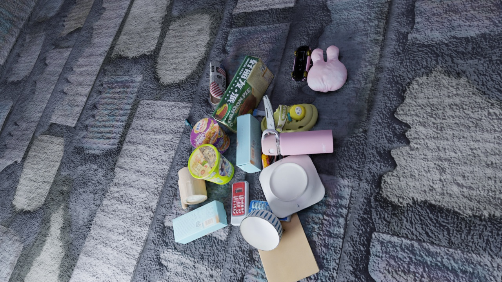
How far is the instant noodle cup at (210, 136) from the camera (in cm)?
119.3
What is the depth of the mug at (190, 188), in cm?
118.3
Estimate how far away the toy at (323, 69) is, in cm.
110.3
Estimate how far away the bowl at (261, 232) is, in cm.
98.3
